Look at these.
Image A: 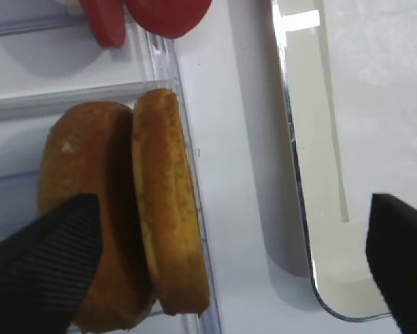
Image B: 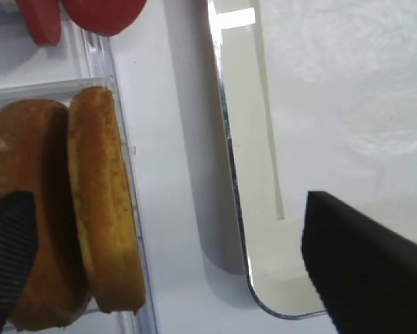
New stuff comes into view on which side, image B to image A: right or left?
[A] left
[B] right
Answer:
A
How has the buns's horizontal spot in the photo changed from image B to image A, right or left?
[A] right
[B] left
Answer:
A
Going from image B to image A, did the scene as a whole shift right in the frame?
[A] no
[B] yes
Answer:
B
